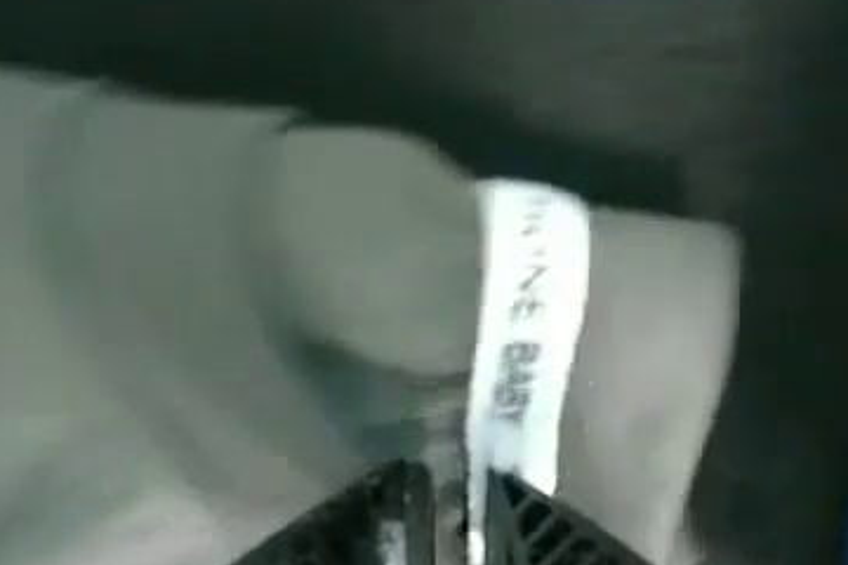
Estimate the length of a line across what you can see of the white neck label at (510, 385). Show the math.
Actual span ≈ 1.2 cm
Edge pixels: (469, 383), (566, 389)
Apparent span = √((566 − 469)² + (389 − 383)²) = 97 px
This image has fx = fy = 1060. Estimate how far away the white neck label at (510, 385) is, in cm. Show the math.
Depth = focal length × actual span / apparent span = 1060 × 1.2 / 97 = 13.1 cm
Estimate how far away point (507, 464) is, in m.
0.134
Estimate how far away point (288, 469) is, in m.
0.139
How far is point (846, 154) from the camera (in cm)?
13.0
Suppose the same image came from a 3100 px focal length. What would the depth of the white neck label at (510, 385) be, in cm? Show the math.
Depth = focal length × actual span / apparent span = 3100 × 1.2 / 97 = 38.4 cm
